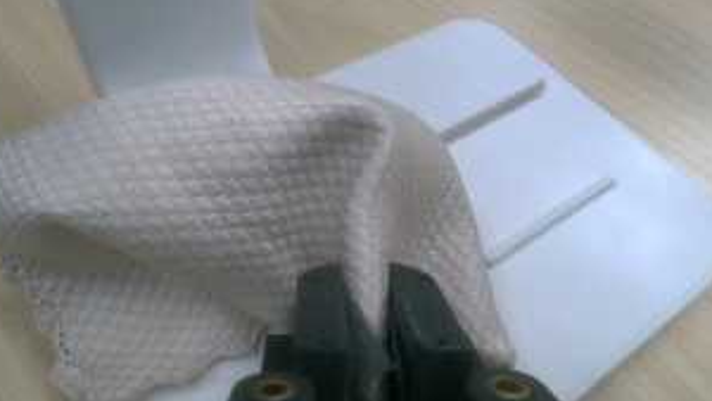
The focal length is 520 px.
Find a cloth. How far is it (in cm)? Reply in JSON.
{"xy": [205, 202], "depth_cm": 9.5}
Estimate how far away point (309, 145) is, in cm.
9.4
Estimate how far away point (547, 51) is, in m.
0.217
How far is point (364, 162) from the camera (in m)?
0.096
